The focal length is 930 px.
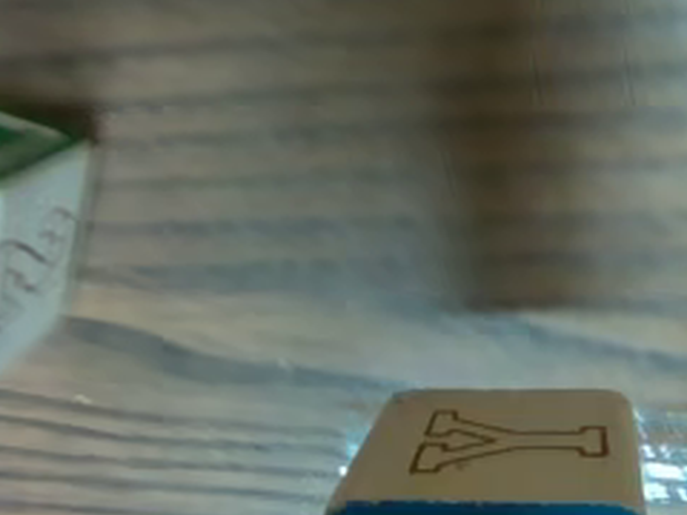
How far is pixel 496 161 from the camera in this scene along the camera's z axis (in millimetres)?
135

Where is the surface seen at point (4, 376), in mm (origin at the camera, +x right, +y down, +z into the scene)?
(-53, 19, 163)

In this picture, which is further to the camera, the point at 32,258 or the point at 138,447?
the point at 138,447

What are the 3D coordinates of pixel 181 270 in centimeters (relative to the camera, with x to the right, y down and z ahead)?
(-2.4, 0.2, 15.1)

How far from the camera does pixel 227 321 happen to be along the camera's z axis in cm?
15.2

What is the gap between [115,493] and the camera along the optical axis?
0.167m

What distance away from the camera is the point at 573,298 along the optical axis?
0.140 m

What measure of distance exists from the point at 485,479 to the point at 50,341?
94 mm

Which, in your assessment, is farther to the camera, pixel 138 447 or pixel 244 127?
pixel 138 447

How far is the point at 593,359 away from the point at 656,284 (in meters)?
0.016

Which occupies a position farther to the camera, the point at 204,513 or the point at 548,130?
the point at 204,513

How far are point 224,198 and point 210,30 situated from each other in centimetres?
2.5

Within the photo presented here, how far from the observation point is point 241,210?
0.145 metres

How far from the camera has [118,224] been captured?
150 millimetres

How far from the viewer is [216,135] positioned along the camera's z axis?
0.467 ft

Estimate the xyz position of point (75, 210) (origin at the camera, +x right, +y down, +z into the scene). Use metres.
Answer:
(-0.038, -0.007, 0.146)

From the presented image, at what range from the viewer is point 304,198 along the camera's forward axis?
143 mm

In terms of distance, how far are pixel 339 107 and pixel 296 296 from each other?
31 mm

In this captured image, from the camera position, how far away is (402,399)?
10.8 cm

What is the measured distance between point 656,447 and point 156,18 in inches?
3.97

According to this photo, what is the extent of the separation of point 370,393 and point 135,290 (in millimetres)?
40
